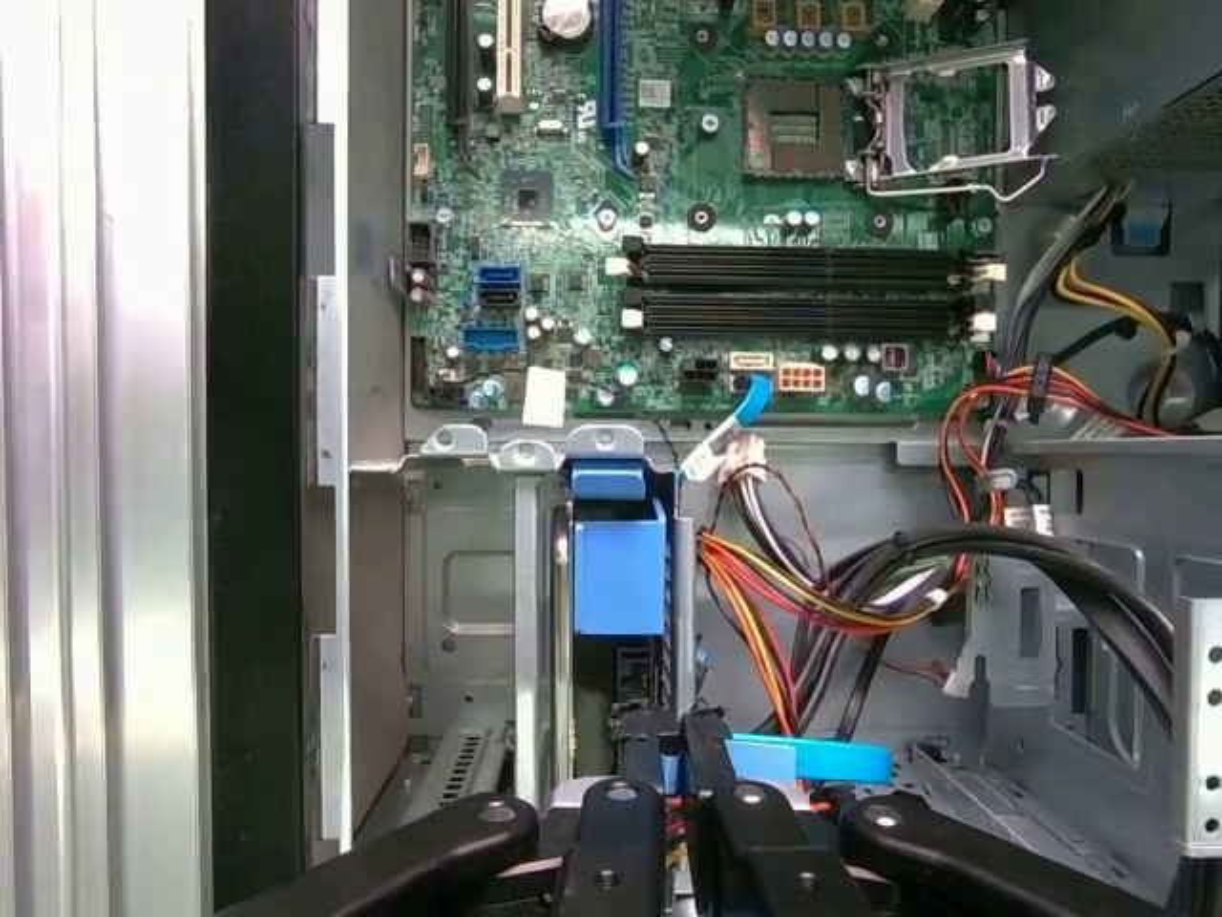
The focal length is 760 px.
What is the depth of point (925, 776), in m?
0.308
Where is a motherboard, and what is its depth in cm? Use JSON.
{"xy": [642, 218], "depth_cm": 30.8}
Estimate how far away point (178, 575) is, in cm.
32.3
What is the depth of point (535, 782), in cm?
17.5
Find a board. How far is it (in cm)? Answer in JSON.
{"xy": [524, 199], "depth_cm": 30.6}
